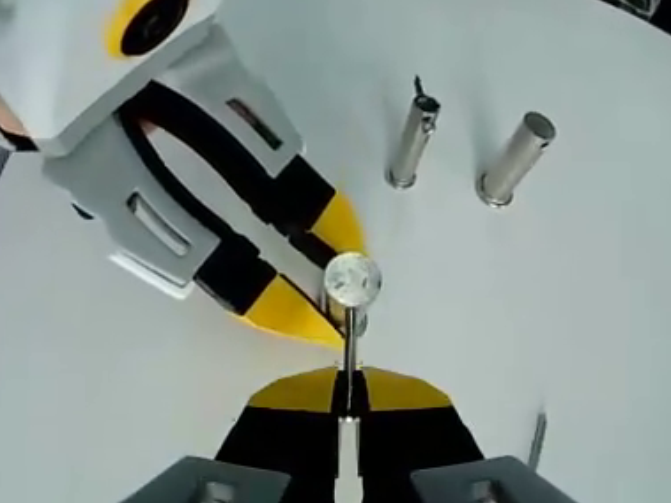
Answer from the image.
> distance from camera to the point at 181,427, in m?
0.156m.
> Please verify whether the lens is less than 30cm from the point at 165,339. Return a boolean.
True
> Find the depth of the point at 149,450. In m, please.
Approximately 0.149m.
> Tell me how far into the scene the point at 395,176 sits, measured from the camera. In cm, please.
Roughly 21.3cm from the viewpoint.
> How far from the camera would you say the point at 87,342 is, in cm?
16.6cm from the camera.
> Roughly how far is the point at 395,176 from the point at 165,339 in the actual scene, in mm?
Best guess: 155mm.
